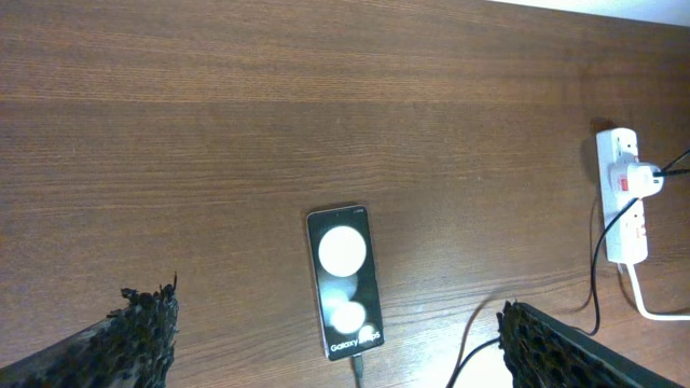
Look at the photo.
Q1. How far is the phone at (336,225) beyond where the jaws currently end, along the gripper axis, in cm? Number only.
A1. 26.5

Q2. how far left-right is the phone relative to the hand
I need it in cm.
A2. 1.0 to the left

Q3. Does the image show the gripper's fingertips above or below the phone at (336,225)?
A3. below

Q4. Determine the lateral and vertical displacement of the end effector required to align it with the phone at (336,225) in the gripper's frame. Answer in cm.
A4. 1.0 to the left, 13.1 down

